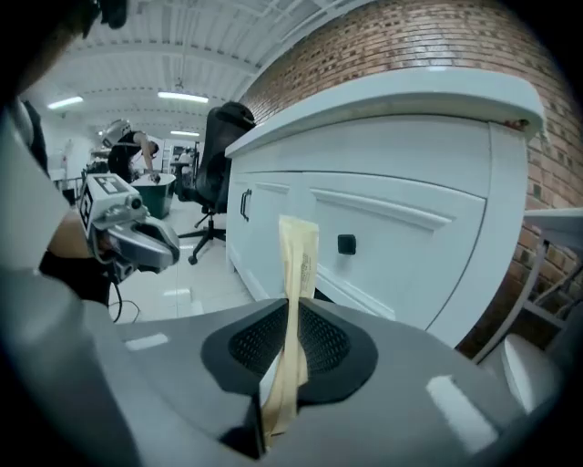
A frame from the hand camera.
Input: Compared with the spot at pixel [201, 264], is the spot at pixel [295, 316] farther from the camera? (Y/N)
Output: N
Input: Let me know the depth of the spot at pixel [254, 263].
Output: 51 cm
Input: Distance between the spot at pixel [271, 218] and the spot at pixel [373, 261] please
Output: 28 cm
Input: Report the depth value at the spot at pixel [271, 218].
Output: 38 cm
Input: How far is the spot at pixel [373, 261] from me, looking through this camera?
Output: 17 cm
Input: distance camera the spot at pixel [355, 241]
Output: 19 cm
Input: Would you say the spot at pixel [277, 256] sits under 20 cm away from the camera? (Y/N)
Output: N
